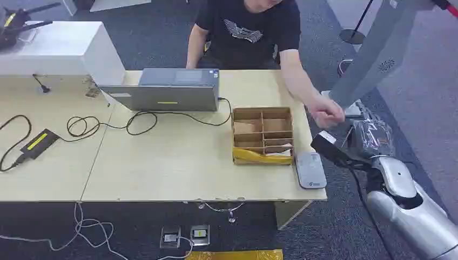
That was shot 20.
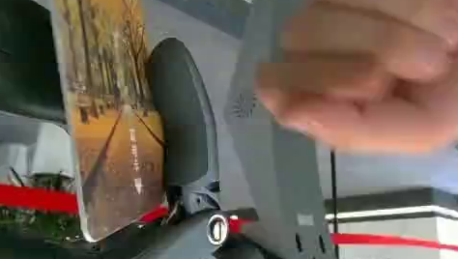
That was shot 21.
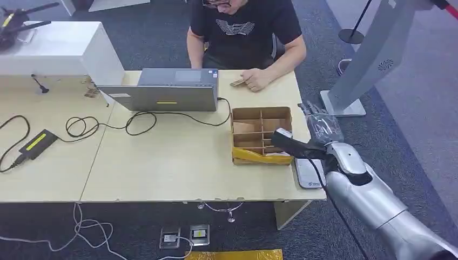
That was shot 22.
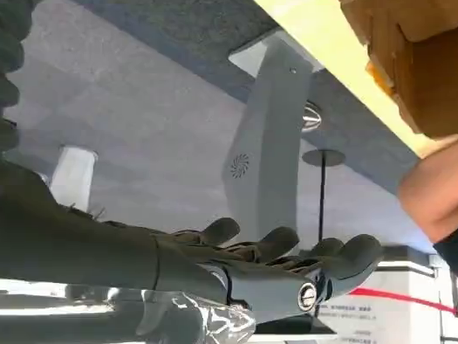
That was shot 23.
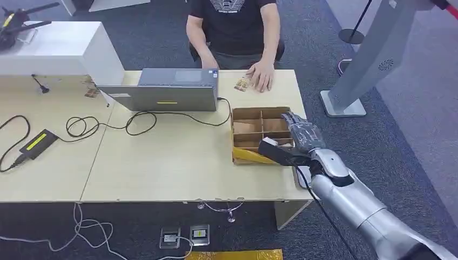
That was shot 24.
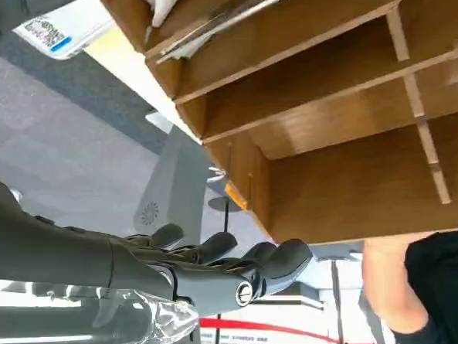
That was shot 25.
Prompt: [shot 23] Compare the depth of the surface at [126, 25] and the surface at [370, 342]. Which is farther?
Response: The surface at [370, 342]

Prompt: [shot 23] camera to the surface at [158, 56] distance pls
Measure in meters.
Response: About 1.71 metres

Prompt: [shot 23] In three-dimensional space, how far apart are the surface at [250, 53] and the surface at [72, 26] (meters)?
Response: About 0.75 metres

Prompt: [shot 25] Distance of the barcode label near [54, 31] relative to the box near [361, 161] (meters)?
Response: About 0.21 metres

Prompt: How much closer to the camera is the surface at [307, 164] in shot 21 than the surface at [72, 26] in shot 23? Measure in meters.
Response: 0.37 metres

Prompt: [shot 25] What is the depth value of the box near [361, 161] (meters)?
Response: About 0.21 metres

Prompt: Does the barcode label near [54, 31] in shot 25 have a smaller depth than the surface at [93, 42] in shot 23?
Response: Yes

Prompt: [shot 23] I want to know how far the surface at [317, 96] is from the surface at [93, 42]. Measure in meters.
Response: About 1.04 metres

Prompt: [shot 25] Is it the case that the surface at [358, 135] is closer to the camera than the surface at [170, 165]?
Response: Yes

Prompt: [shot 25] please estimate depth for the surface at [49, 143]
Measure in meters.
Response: About 1.93 metres

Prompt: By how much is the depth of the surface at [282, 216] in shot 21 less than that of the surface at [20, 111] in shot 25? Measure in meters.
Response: 0.58 metres

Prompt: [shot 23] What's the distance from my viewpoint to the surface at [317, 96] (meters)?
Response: About 1.81 metres

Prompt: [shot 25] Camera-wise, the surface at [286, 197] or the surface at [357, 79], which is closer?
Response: The surface at [357, 79]

